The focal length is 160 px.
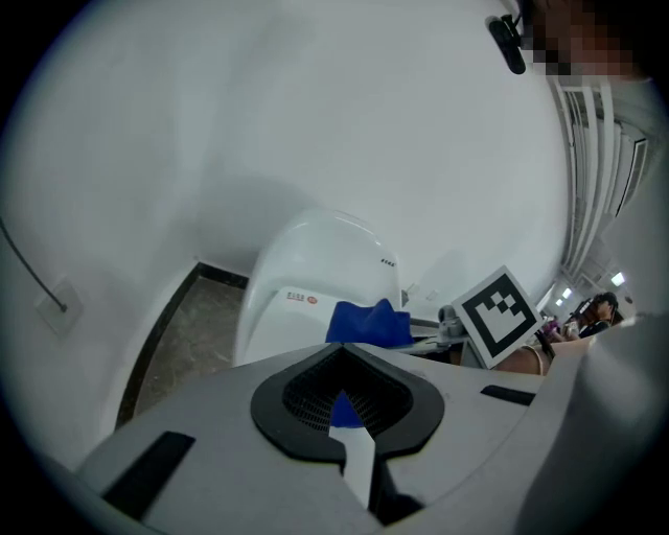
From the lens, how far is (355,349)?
3.77 inches

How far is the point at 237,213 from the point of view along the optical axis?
55.5cm

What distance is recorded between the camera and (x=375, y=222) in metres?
0.68

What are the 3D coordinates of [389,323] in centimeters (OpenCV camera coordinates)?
(6.0, 6.8, 17.8)

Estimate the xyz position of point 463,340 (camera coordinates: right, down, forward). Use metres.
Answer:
(0.098, 0.058, 0.098)

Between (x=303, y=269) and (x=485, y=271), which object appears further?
(x=485, y=271)

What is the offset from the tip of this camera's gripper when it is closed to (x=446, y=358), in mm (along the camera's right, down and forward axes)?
(88, 29, 3)

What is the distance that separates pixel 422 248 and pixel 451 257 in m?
0.28

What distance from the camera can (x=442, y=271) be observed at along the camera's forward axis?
3.151ft

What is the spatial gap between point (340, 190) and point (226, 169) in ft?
1.44

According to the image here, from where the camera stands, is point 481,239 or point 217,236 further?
point 481,239

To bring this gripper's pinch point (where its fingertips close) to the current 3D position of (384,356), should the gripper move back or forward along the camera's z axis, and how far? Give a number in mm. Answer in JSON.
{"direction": "back", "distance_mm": 24}

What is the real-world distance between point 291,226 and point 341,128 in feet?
1.42

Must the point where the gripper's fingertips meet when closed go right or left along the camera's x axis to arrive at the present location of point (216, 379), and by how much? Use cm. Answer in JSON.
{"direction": "left", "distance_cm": 6.4}

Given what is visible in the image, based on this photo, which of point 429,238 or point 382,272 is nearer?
point 382,272

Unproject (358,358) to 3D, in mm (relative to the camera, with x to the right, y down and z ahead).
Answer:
(11, 55, 86)

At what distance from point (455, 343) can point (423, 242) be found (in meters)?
0.81

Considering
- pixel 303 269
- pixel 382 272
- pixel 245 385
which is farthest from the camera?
pixel 382 272

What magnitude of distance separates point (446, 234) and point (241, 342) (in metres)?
1.01

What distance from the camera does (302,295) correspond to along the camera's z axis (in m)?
0.33

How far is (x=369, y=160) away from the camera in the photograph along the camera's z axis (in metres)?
0.52

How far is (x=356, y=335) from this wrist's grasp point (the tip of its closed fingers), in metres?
0.07

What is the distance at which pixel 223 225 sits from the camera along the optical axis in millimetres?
567

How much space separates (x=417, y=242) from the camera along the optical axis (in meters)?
0.79

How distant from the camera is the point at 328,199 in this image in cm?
59.1

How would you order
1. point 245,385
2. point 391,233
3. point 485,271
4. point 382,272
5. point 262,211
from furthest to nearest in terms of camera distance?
point 485,271 > point 391,233 > point 262,211 > point 382,272 > point 245,385

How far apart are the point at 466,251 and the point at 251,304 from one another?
1214mm
